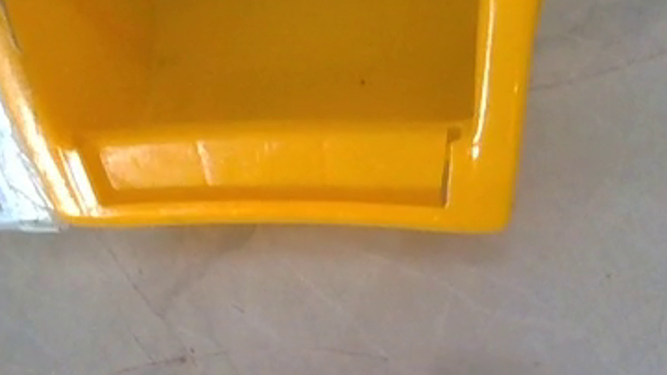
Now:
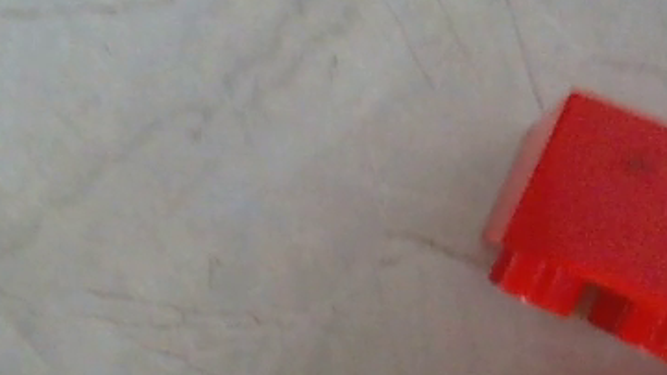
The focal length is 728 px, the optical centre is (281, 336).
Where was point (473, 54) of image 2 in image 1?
out of view
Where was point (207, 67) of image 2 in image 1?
out of view
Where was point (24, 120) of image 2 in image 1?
out of view
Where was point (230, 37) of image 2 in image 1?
out of view
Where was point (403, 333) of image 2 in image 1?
out of view
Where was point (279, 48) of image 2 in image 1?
out of view
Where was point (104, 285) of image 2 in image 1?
out of view
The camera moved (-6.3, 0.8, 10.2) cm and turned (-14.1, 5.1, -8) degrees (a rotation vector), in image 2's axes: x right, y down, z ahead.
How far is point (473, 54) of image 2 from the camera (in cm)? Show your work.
Same point in image 1: out of view, so can't triangulate
Estimated depth ≈ 11.2 cm
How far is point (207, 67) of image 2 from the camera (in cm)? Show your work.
Same point in image 1: out of view, so can't triangulate
Estimated depth ≈ 12.0 cm
